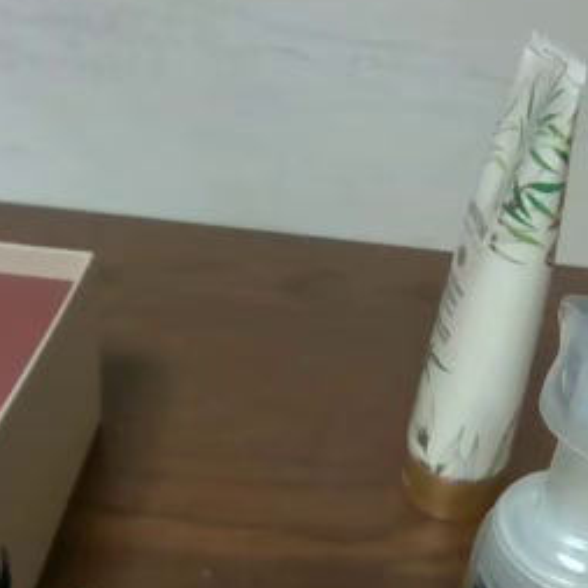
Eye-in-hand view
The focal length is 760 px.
Query: For a grab at the centre of this view, which way would the grab be too far relative to the white leaf-printed tube, right or left?
Result: left
Query: If you ran a tape measure from the lens to each object, which of the white leaf-printed tube or the bottle at column 565, row 554 would give the larger reading?
Result: the white leaf-printed tube
Query: Reading the photo row by row from the top, which of the white leaf-printed tube or the bottle at column 565, row 554 would you reach first?
Result: the white leaf-printed tube
Query: Making a collage where they overlap and the real depth order is kept, which of the white leaf-printed tube or the bottle at column 565, row 554 goes behind?
Result: the white leaf-printed tube
